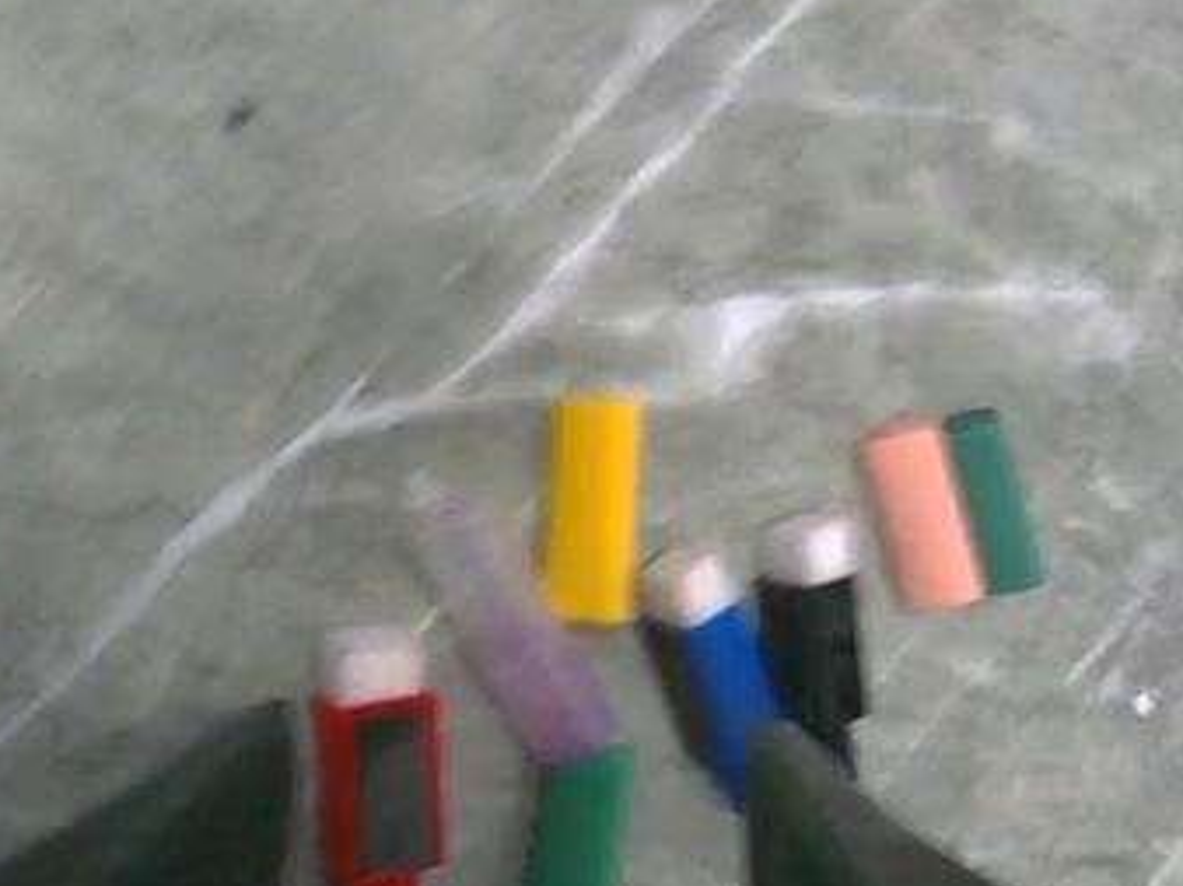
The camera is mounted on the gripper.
[request] Does the purple pen at x=551, y=695 measure less than 0.03 m from side to side?
[reply] yes
[request] Please tell me how long the purple pen at x=551, y=695 is. A rough figure will do.
[reply] I'd guess 0.04 m.
[request] Give me the depth of the purple pen at x=551, y=695. A rough figure will do.
[reply] 0.19 m, roughly.
